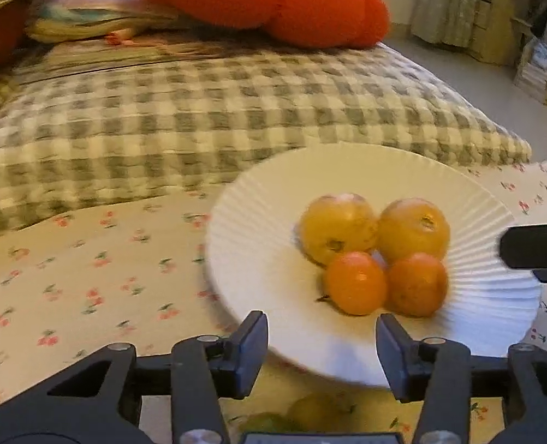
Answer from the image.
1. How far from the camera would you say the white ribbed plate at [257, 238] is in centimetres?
25.9
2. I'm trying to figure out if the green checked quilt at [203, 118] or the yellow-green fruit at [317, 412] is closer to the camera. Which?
yellow-green fruit
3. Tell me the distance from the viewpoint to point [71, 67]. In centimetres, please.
38.9
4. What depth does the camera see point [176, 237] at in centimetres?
29.4
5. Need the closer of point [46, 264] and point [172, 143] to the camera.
point [46, 264]
